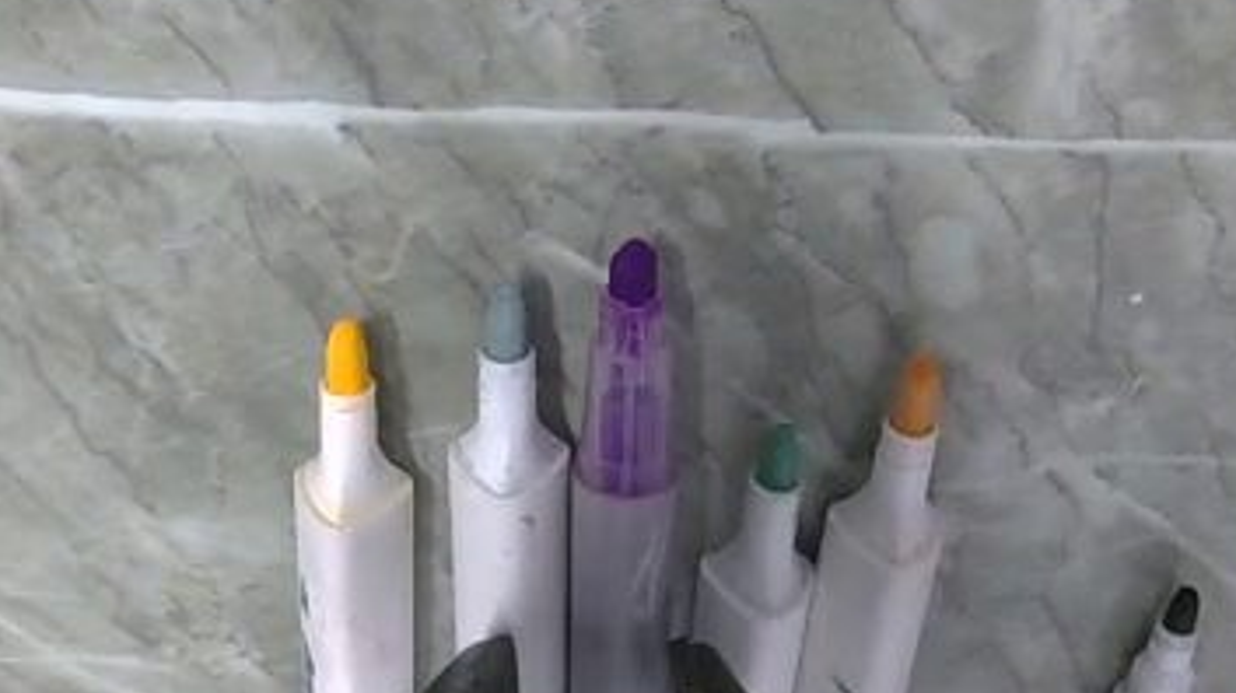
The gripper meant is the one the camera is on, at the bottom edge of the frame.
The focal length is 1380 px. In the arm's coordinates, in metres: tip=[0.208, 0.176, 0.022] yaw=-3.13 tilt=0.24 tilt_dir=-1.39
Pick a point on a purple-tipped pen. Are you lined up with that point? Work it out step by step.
Purple-tipped pen: at (625, 509)
Spot straight below the gripper: (590, 633)
Gap right in the image ~ 0.004 m
Gap up in the image ~ 0.018 m
Image right, in the arm's axes = (cos(yaw), sin(yaw)) = (cos(-3.13), sin(-3.13)) = (-1.000, -0.012)
Image up, in the arm's axes = (-sin(yaw), cos(yaw)) = (0.012, -1.000)
Move = gap right * image right + gap up * image up = 0.004 * (-1.000, -0.012) + 0.018 * (0.012, -1.000) = (-0.004, -0.018) m
Target = tip + move = (0.208, 0.176) + (-0.004, -0.018) = (0.204, 0.158) m
Distance to move = sqrt((-0.004)**2 + (-0.018)**2) = 0.018 m
Lined up (within 0.02 m)? 0.018 < 0.02, so yes
